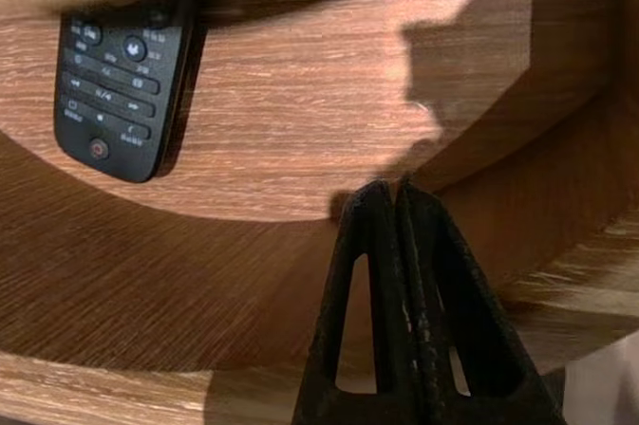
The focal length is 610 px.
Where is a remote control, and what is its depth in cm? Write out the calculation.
Location: (121, 65)
Opposite edges: (107, 172), (130, 6)
Apparent span = √((130 - 107)² + (172 - 6)²) = 168 px
Physical span ≈ 6.0 cm
Depth = focal length · physical span / apparent span = 610 · 6.0 / 168 = 21.8 cm
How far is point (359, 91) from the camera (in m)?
0.202
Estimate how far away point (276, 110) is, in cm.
21.3
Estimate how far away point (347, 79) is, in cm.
20.2
